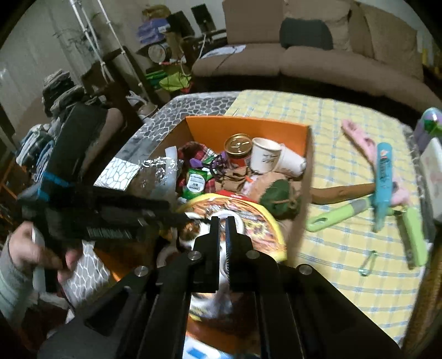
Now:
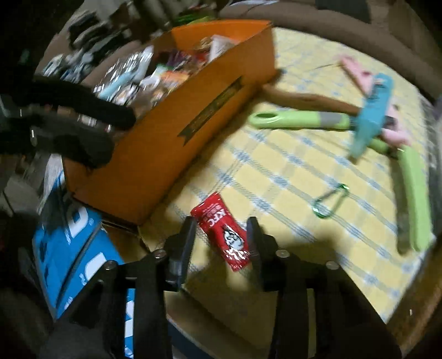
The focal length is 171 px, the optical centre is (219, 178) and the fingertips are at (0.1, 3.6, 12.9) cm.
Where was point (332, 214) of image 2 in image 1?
[370, 271]
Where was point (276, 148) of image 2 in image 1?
[332, 245]
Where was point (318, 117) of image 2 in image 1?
[352, 209]
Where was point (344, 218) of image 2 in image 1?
[377, 269]
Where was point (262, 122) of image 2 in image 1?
[319, 227]
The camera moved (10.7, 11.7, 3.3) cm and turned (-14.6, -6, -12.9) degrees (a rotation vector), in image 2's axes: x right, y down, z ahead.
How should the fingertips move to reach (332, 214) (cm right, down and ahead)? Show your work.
In image 1: (370, 271)
Lens distortion: too large to triangulate
Depth by eye ≈ 13.2 cm
Right of the camera ≈ 10.5 cm
Down from the camera ≈ 3.3 cm
Offset = (right, down, depth) - fingertips = (10.5, 3.3, 13.2) - (0.1, 3.6, 12.9) = (10.4, -0.3, 0.3) cm
Would the fingertips close on that exact spot? no
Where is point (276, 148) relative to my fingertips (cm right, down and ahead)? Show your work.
In image 1: (332, 245)
Lens distortion: too large to triangulate
Depth by eye ≈ 17.5 cm
Right of the camera ≈ 6.1 cm
Down from the camera ≈ -3.2 cm
Offset = (right, down, depth) - fingertips = (6.1, -3.2, 17.5) - (0.1, 3.6, 12.9) = (6.0, -6.8, 4.6) cm
Would the fingertips close on that exact spot? no
